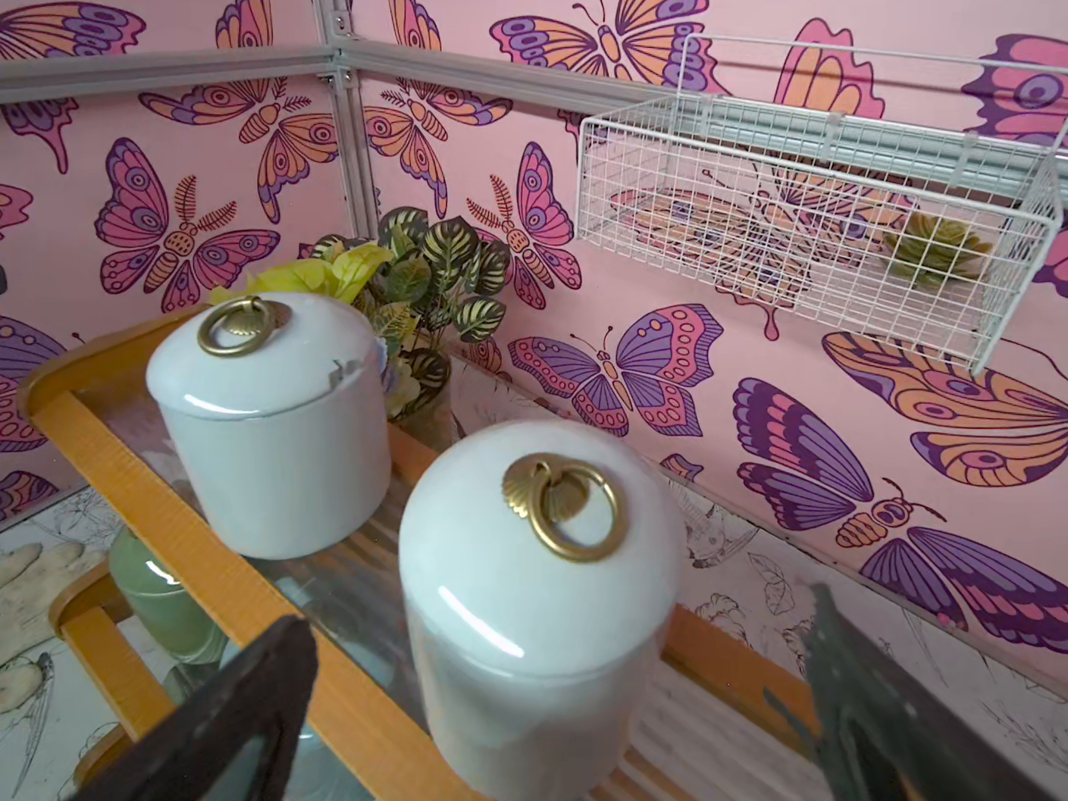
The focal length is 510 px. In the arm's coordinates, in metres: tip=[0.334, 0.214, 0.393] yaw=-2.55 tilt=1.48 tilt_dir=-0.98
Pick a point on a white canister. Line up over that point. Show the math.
White canister: pixel (534, 615)
Where the gripper would land: (555, 712)
Error right in the picture ≈ -0.005 m
Error up in the picture ≈ 0.012 m
Picture right, in the arm's axes = (cos(yaw), sin(yaw)) = (cos(-2.55), sin(-2.55)) = (-0.830, -0.558)
Picture up, in the arm's axes = (-sin(yaw), cos(yaw)) = (0.558, -0.830)
Move = error right · picture right + error up · picture up = -0.005 · (-0.830, -0.558) + 0.012 · (0.558, -0.830) = (0.011, -0.007) m
Goal = tip + move = (0.334, 0.214) + (0.011, -0.007) = (0.345, 0.207) m
Length of the move = √(0.011² + (-0.007)²) = 0.013 m
Already lined up (within 0.02 m)? 0.013 < 0.02, so yes
